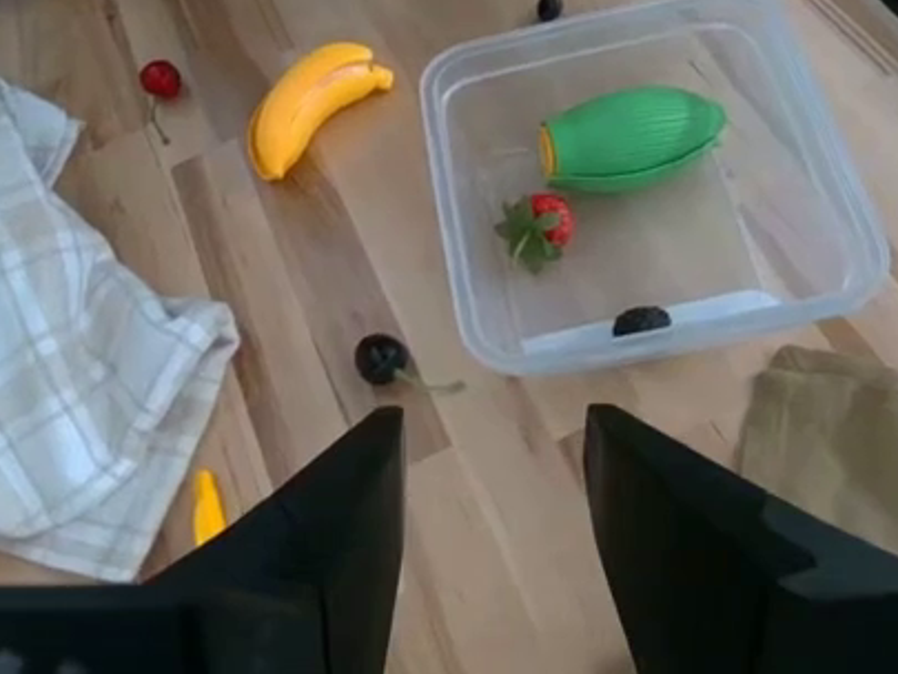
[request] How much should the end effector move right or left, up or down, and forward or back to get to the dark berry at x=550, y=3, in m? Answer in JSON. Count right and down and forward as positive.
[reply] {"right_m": 0.057, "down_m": -0.077, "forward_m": 0.365}
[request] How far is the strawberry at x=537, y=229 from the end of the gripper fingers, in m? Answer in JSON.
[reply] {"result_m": 0.244}
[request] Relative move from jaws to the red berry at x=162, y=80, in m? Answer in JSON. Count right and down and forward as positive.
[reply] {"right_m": -0.180, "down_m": -0.033, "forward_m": 0.368}
